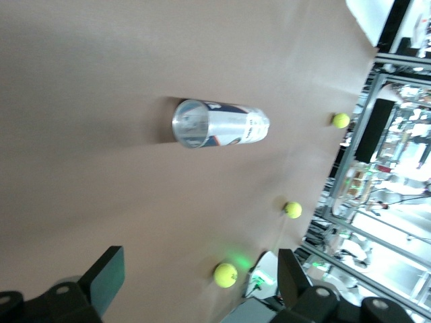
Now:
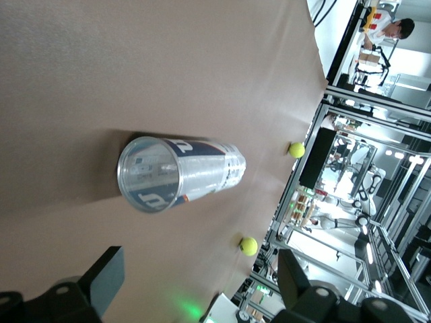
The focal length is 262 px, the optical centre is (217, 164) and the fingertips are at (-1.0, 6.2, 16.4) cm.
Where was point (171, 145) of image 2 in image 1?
[205, 104]
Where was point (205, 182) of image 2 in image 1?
[229, 130]
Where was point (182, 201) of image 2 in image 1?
[214, 143]
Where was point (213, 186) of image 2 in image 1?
[238, 136]
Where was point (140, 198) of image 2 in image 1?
[187, 141]
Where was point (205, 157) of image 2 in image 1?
[229, 113]
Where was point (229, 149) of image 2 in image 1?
[253, 110]
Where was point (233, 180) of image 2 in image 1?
[256, 134]
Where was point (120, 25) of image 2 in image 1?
[169, 32]
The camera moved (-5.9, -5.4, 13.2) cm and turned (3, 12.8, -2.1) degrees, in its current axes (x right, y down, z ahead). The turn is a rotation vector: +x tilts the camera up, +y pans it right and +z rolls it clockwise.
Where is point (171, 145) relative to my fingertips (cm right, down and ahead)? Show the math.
In image 1: (205, 104)
Lens distortion: small
Corrected for the turn = (205, 104) rotated by (-3, -12.8, 2.1) degrees = (147, 115)
Disparity in y = 115 - 145 = -30 px
Pixels from centre = 115 - 164 = -49 px
Depth = (focal length * move down - pixels from centre * move ahead) / disparity = (262 * (-5.4) - (-49) * 13.2) / (-30) = (-1414.8 - (-646.8)) / (-30) = -768 / (-30) = 25.6 cm
Right of the camera = (x - centre x) * depth / focal length = (171 - 217) * 25.6 / 262 = -4.5 cm
Down from the camera = (y - centre y) * depth / focal length = (145 - 164) * 25.6 / 262 = -1.9 cm
From the fingertips = (right, down, depth) - fingertips = (-4.5, -1.9, 25.6) - (-1.0, 6.2, 16.4) = (-3.5, -8.1, 9.2) cm
Would the fingertips close on that exact spot? no
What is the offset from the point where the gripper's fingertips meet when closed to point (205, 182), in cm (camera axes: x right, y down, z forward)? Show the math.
In image 1: (229, 130)
Lens distortion: small
Corrected for the turn = (229, 130) rotated by (-3, -12.8, 2.1) degrees = (171, 143)
Disparity in y = 143 - 182 = -39 px
Pixels from centre = 143 - 164 = -21 px
Depth = (focal length * move down - pixels from centre * move ahead) / disparity = (262 * (-5.4) - (-21) * 13.2) / (-39) = (-1414.8 - (-277.2)) / (-39) = -1137.6 / (-39) = 29.2 cm
Right of the camera = (x - centre x) * depth / focal length = (205 - 217) * 29.2 / 262 = -1.3 cm
Down from the camera = (y - centre y) * depth / focal length = (182 - 164) * 29.2 / 262 = 2.0 cm
From the fingertips = (right, down, depth) - fingertips = (-1.3, 2.0, 29.2) - (-1.0, 6.2, 16.4) = (-0.3, -4.2, 12.8) cm
Would the fingertips close on that exact spot? no
